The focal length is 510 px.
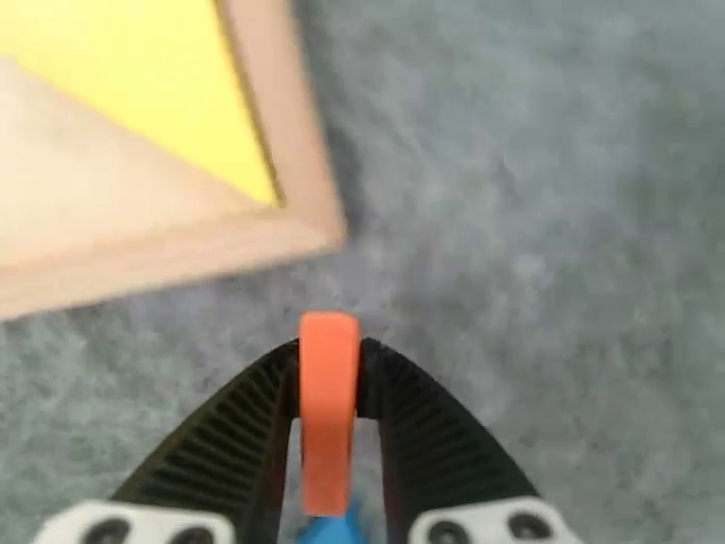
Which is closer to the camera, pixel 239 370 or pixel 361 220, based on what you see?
pixel 361 220

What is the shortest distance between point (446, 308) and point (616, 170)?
0.050 meters

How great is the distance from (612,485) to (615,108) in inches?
4.45

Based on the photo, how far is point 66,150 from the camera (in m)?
0.110

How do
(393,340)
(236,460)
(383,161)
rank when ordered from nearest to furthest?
(236,460) < (383,161) < (393,340)

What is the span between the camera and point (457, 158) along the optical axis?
0.364 feet

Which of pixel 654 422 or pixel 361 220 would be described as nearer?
pixel 361 220

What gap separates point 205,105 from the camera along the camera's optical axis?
98mm

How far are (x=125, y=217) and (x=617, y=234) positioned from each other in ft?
0.371

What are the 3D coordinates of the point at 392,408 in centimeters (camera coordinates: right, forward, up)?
(0.4, 10.4, -2.8)

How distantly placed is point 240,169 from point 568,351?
94 mm

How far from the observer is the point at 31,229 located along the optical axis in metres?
0.118

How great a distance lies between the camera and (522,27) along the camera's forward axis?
0.099 metres

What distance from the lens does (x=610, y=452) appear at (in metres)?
0.150

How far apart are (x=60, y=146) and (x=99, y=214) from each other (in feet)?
0.053

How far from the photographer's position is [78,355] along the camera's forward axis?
137 millimetres

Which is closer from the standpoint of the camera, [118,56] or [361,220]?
[118,56]

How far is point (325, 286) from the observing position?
12.7 cm

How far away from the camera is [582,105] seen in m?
0.106

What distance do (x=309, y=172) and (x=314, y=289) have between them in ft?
0.111

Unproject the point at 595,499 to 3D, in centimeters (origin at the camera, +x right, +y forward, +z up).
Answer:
(6.8, 15.9, -7.0)

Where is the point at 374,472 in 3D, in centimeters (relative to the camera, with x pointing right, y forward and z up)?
(0.0, 15.5, -6.0)

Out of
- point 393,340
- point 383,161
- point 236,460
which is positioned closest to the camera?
point 236,460
